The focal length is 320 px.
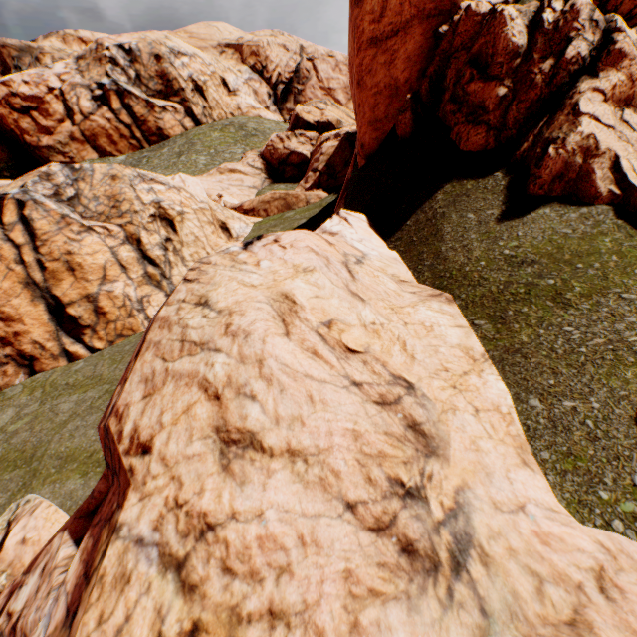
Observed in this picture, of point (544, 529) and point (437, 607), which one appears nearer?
point (437, 607)

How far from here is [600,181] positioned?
4.37m

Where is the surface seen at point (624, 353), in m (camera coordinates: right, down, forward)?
(3.05, 0.35, 3.17)

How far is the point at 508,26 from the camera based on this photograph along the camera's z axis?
5238 millimetres

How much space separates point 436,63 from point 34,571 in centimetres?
1026

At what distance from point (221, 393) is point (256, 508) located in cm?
90

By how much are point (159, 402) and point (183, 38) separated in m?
88.7

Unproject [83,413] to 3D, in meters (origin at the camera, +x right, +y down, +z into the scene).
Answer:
(-8.03, 3.24, 10.86)

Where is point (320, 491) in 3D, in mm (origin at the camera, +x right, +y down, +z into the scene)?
(19, 1321, 2436)

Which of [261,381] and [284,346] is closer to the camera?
[261,381]

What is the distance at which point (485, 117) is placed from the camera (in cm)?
573

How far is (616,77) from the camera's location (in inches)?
189

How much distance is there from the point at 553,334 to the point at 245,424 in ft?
11.2

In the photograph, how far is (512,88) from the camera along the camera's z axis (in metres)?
5.50

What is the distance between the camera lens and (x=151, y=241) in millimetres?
15914

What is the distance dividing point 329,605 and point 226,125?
5885cm

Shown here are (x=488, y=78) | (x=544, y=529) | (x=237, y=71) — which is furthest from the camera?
(x=237, y=71)

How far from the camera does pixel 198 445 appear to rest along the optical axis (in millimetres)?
2535

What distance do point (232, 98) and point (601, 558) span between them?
7467 cm

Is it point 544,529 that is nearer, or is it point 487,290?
point 544,529

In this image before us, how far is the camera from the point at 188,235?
704 inches

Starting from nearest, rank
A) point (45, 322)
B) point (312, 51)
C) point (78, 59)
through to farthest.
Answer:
1. point (45, 322)
2. point (78, 59)
3. point (312, 51)

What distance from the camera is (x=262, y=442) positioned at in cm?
254
